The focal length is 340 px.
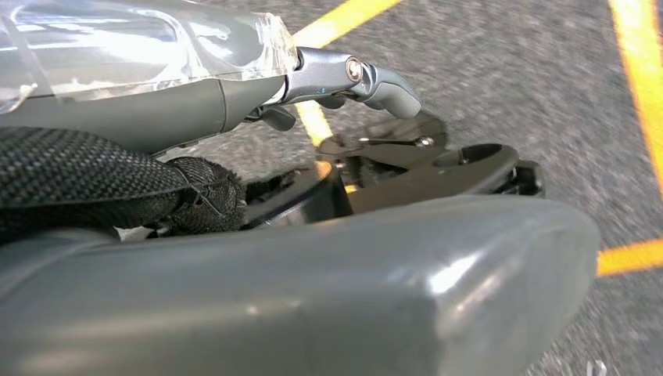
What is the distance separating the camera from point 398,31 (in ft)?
1.294

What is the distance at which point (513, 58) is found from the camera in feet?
1.215

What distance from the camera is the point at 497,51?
1.222ft

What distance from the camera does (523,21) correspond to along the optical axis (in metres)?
0.356

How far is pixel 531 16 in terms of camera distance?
1.158 feet

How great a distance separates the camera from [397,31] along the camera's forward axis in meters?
0.395

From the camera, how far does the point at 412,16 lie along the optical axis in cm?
38.6

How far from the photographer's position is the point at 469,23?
0.371m
